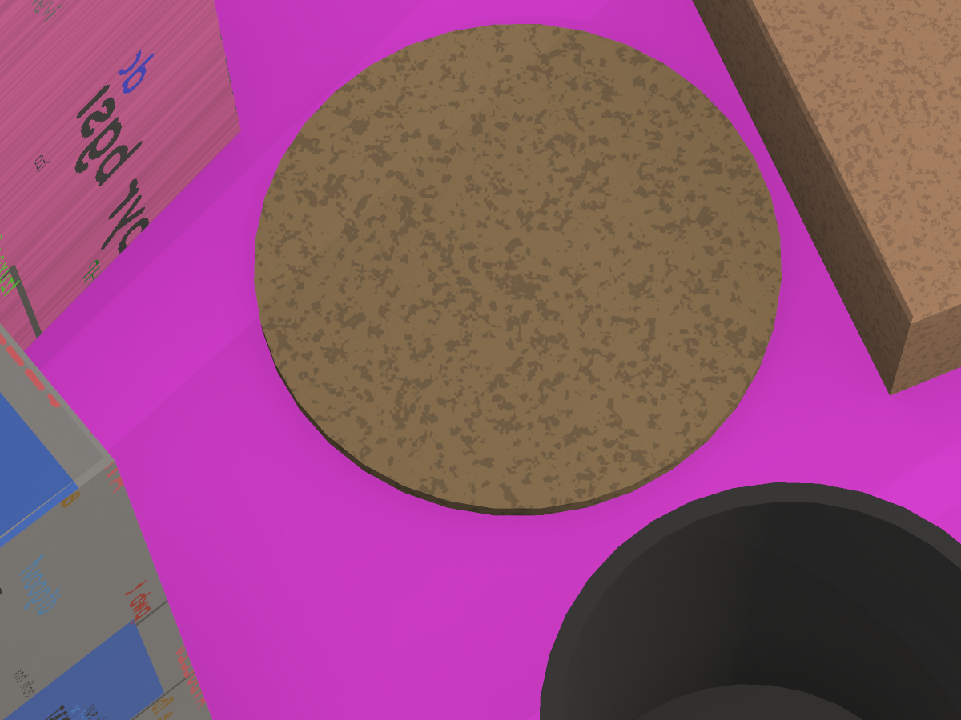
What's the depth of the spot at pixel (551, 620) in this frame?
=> Looks like 56.5 cm.
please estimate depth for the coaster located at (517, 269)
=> It's 58.5 cm away.
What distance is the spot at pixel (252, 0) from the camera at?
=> Looks like 61.1 cm.
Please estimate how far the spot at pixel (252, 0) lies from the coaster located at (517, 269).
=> My estimate is 7.8 cm.
